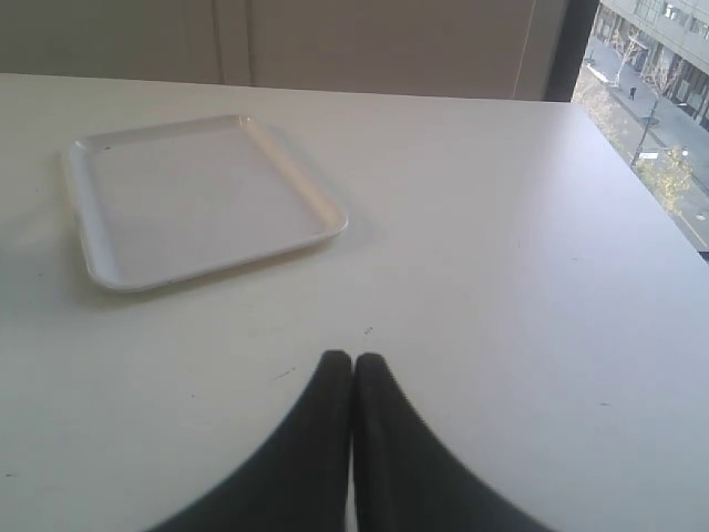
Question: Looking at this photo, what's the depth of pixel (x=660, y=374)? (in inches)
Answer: Approximately 13.2 in.

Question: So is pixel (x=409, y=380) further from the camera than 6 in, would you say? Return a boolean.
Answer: True

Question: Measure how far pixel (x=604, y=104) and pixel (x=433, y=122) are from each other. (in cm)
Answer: I get 150.5 cm.

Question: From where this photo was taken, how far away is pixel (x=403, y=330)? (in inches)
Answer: The depth is 14.1 in.

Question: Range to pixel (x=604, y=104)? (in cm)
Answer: Around 188.9 cm.

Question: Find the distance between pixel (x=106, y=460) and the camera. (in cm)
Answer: Its depth is about 28.0 cm.

